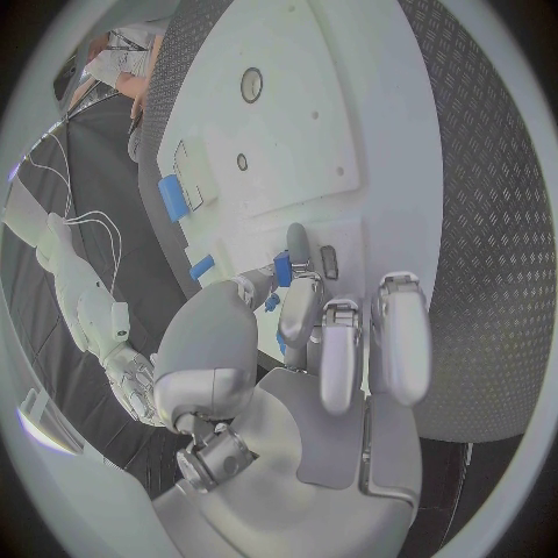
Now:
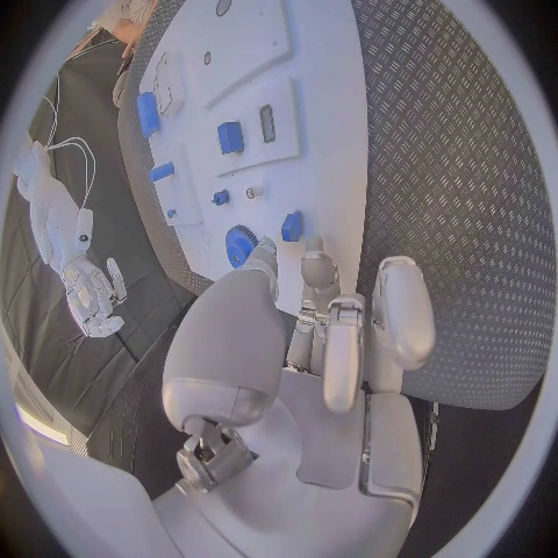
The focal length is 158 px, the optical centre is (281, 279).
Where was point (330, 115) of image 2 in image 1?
[397, 264]
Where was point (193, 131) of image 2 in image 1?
[233, 234]
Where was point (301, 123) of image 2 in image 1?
[366, 266]
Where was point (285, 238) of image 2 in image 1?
hidden
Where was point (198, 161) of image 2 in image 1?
[242, 263]
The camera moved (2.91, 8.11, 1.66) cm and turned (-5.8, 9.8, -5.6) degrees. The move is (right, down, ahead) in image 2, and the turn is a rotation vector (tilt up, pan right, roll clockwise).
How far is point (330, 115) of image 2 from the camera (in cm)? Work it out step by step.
Match in image 1: (397, 264)
Lens distortion: too large to triangulate
Depth ~ 8.5 cm
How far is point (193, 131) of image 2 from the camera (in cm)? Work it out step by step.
Match in image 1: (233, 234)
Lens distortion: too large to triangulate
Depth ~ 14.8 cm
